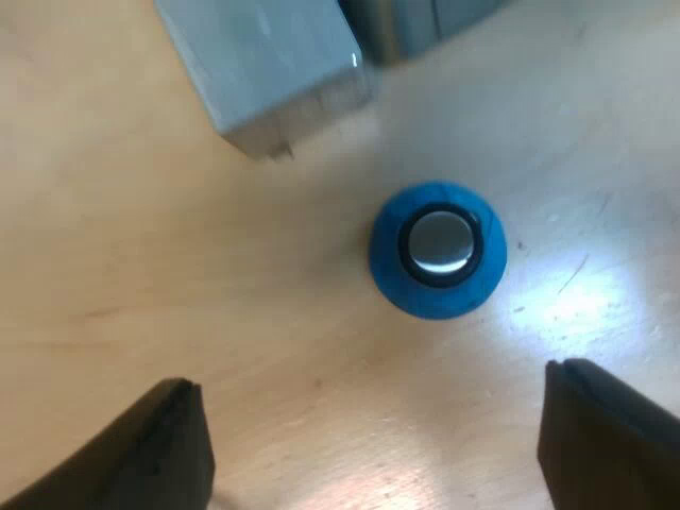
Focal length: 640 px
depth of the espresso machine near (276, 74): 0.20 m
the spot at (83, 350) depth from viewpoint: 0.26 m
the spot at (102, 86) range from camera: 0.26 m
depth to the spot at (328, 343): 0.25 m
